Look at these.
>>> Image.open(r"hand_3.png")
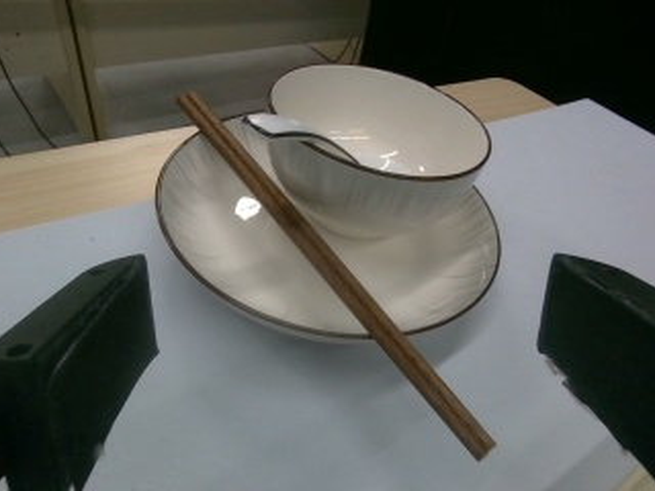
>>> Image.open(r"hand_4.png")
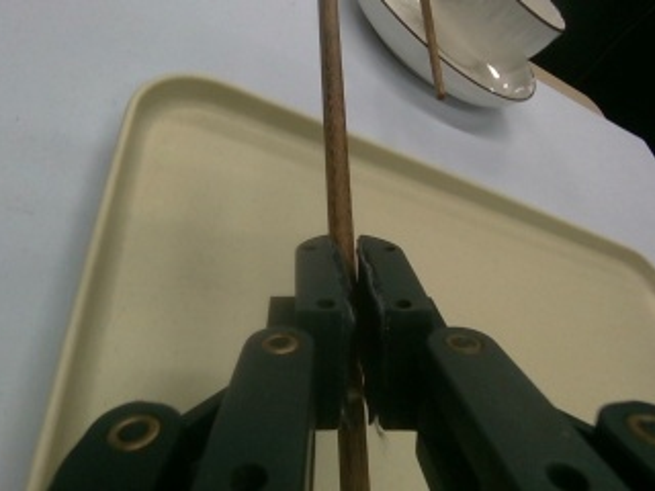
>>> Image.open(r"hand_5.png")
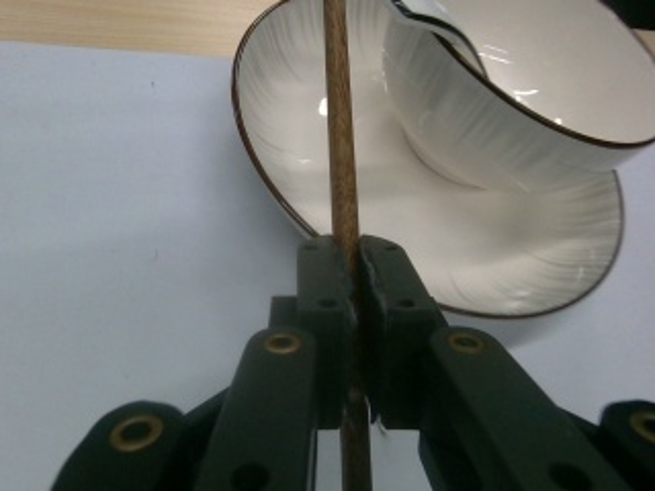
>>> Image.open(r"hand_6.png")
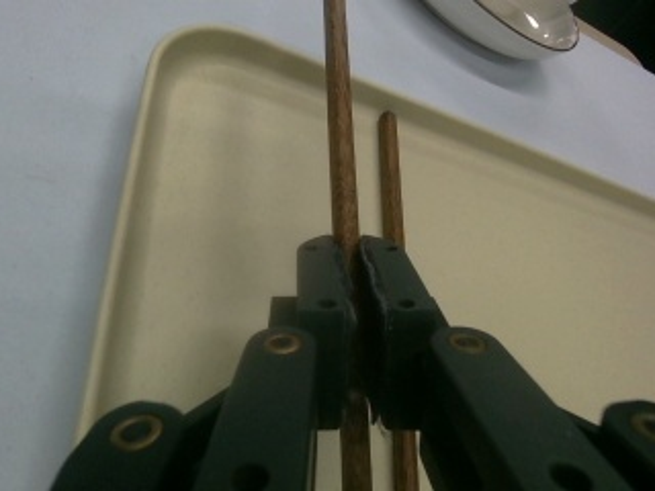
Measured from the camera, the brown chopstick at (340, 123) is 12.0 cm away.
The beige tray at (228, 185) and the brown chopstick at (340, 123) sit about 4.9 cm from each other.
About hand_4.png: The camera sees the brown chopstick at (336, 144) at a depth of 12.0 cm.
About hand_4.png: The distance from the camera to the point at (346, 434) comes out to 8.3 cm.
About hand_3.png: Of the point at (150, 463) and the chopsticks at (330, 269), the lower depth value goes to the point at (150, 463).
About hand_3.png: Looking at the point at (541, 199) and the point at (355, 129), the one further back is the point at (541, 199).
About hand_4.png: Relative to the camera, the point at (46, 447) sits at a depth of 9.6 cm.
